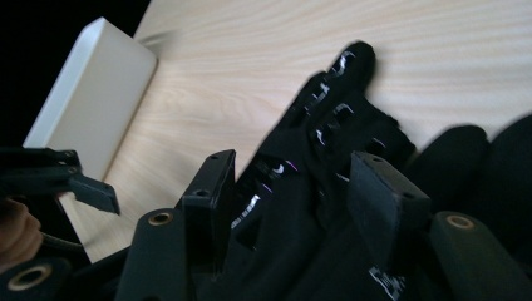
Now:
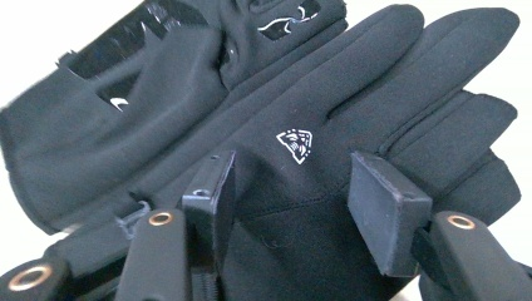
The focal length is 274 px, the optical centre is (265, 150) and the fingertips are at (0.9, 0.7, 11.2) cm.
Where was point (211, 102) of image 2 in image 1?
[313, 242]
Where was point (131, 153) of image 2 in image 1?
[266, 290]
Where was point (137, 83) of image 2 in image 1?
[260, 229]
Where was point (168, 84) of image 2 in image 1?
[281, 229]
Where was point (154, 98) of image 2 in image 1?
[274, 242]
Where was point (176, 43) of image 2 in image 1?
[280, 193]
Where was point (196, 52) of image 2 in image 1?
[295, 199]
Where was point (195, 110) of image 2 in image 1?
[302, 251]
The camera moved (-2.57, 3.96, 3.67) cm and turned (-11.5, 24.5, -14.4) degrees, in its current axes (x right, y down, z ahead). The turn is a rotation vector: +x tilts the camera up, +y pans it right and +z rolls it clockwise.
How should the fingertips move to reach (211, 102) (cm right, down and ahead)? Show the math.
In image 1: (313, 242)
Lens distortion: small
With the camera's turn undone = (313, 242) rotated by (11.5, -24.5, 14.4) degrees = (178, 180)
Disparity in y = 180 - 102 = 78 px
Pixels from centre = 180 - 150 = 30 px
Depth = (focal length × move down - pixels from centre × move ahead) / disparity = (274 × 3.96 - 30 × 3.67) / 78 = (1085.04 - 110.1) / 78 = 974.94 / 78 = 12.5 cm
Right of the camera = (x - centre x) × depth / focal length = (211 - 265) × 12.5 / 274 = -2.5 cm
Down from the camera = (y - centre y) × depth / focal length = (102 - 150) × 12.5 / 274 = -2.2 cm
From the fingertips = (right, down, depth) - fingertips = (-2.5, -2.2, 12.5) - (0.9, 0.7, 11.2) = (-3.4, -2.9, 1.3) cm
If I closed now, would that point be between the fingertips? no
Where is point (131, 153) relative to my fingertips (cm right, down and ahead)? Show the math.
In image 1: (266, 290)
Lens distortion: small
With the camera's turn undone = (266, 290) rotated by (11.5, -24.5, 14.4) degrees = (116, 219)
Disparity in y = 219 - 153 = 66 px
Pixels from centre = 219 - 150 = 69 px
Depth = (focal length × move down - pixels from centre × move ahead) / disparity = (274 × 3.96 - 69 × 3.67) / 66 = (1085.04 - 253.23) / 66 = 831.81 / 66 = 12.6 cm
Right of the camera = (x - centre x) × depth / focal length = (131 - 265) × 12.6 / 274 = -6.2 cm
Down from the camera = (y - centre y) × depth / focal length = (153 - 150) × 12.6 / 274 = 0.1 cm
From the fingertips = (right, down, depth) - fingertips = (-6.2, 0.1, 12.6) - (0.9, 0.7, 11.2) = (-7.1, -0.6, 1.4) cm
If I closed now, would that point be between the fingertips? no
